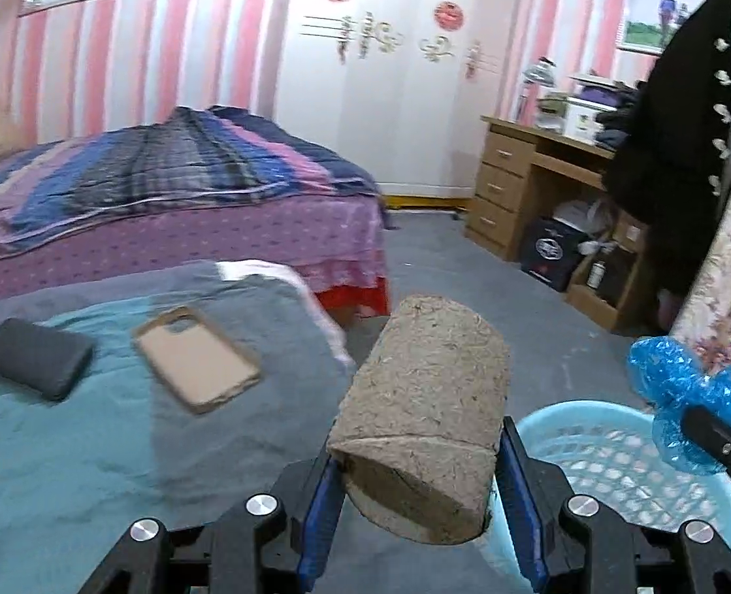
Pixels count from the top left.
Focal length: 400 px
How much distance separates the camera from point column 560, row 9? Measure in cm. 193.3
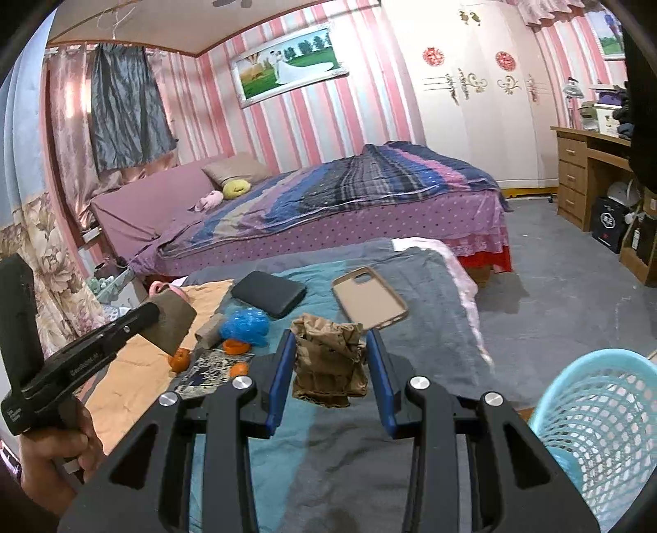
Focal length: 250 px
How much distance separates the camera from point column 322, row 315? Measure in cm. 36.8
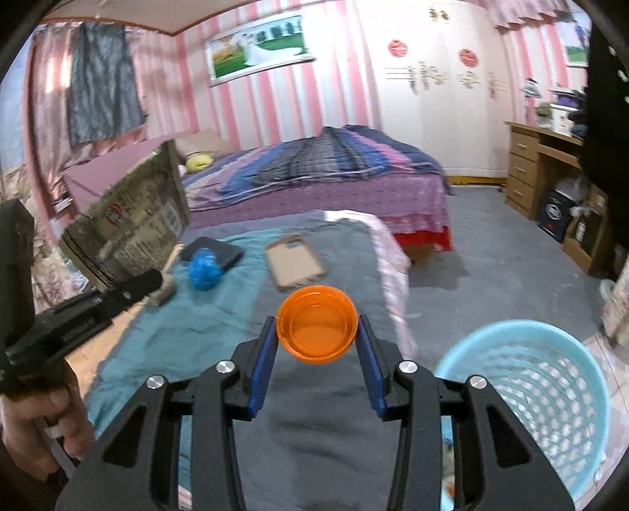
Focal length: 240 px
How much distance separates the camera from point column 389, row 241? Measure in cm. 57.2
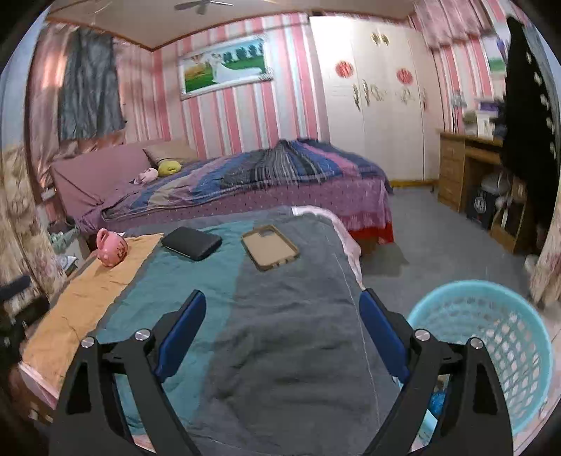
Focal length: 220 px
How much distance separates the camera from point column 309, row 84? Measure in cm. 235.3
